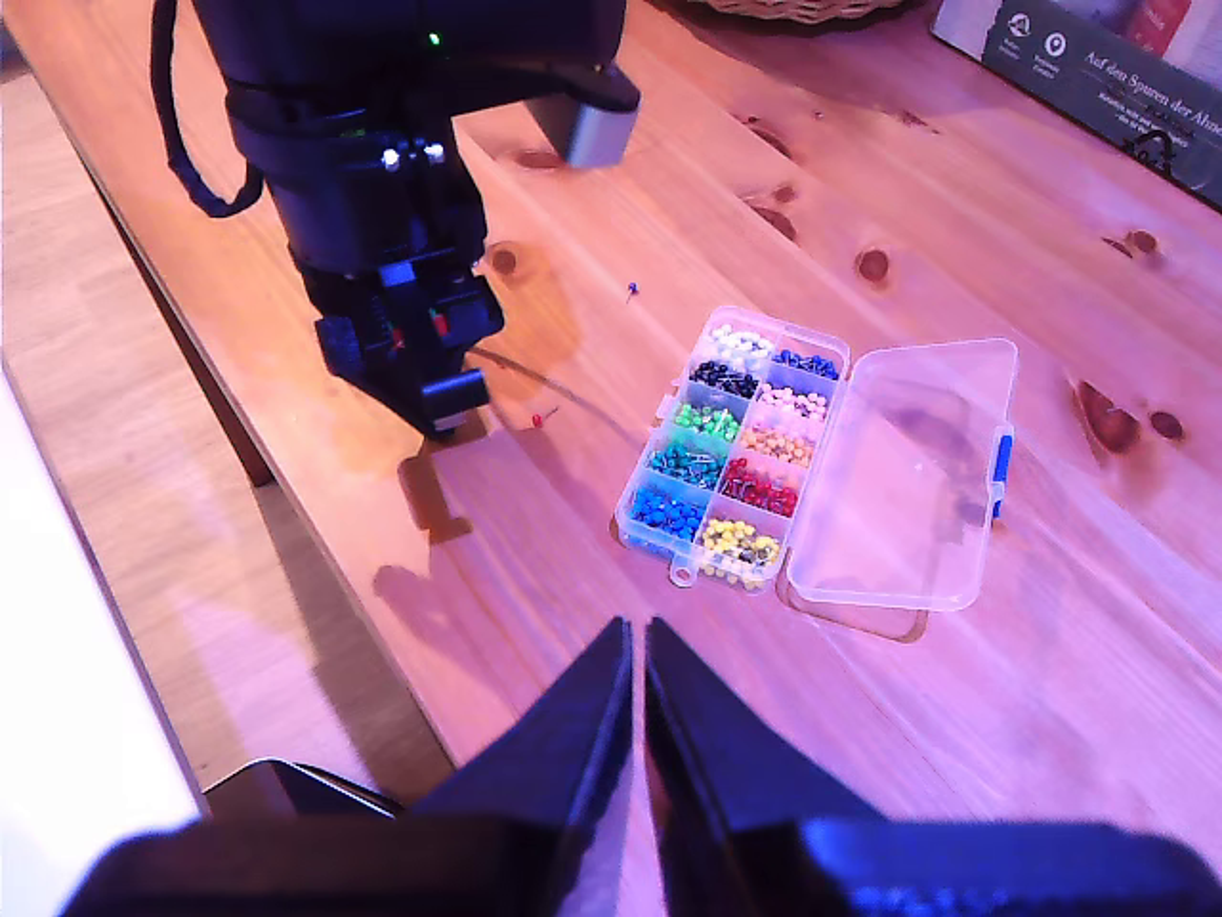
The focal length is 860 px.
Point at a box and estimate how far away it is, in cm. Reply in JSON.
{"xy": [902, 486], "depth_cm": 35.6}
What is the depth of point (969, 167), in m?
0.49
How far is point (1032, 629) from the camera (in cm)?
32.0
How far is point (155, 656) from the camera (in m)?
1.12
